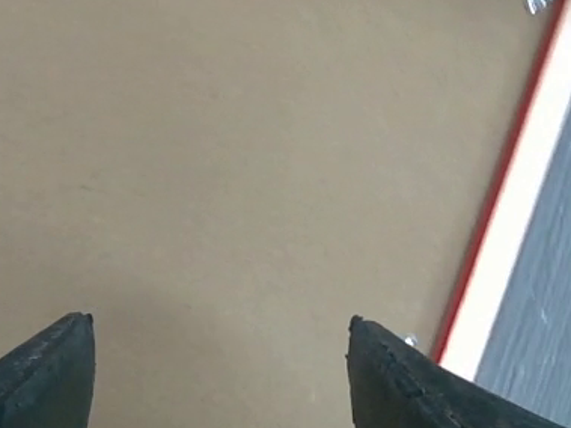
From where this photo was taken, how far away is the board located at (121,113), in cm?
27.6 cm
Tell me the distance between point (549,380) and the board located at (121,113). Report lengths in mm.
221 mm
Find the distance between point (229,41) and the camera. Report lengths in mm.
288 mm
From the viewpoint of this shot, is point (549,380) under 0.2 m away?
no
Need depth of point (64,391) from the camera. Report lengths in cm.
11.5 cm
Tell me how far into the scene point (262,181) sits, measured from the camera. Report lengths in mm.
281 mm
